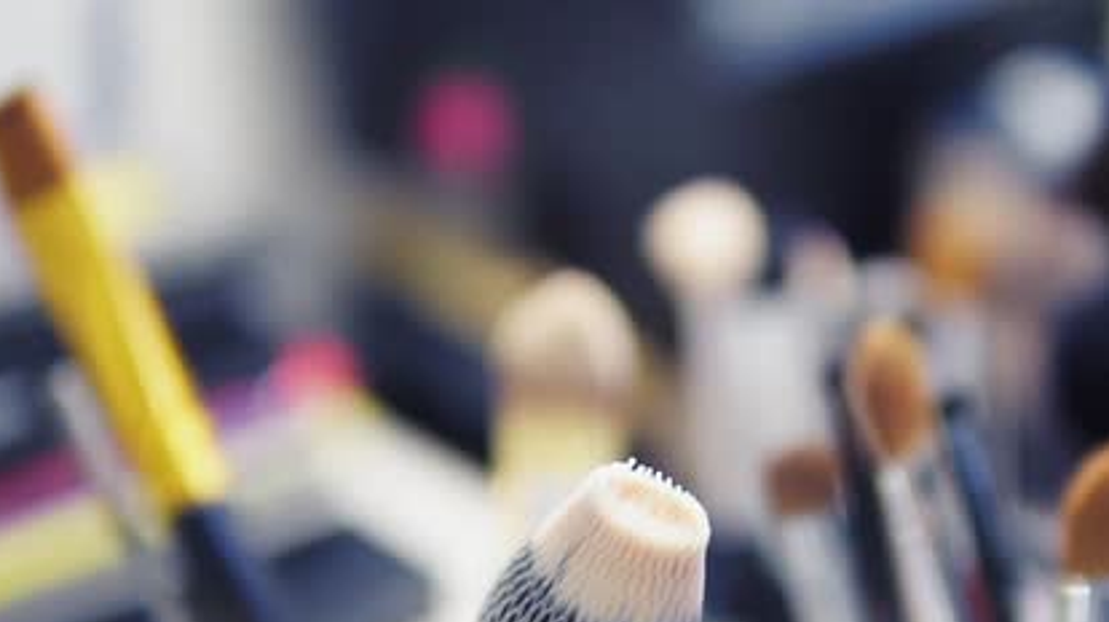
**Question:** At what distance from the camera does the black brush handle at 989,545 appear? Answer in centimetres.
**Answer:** 32.5

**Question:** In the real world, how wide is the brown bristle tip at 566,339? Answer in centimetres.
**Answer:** 2.1

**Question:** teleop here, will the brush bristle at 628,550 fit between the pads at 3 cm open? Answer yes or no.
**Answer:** Yes.

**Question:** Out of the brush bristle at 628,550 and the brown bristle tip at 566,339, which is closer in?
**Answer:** brush bristle

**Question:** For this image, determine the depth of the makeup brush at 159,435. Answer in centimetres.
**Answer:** 30.0

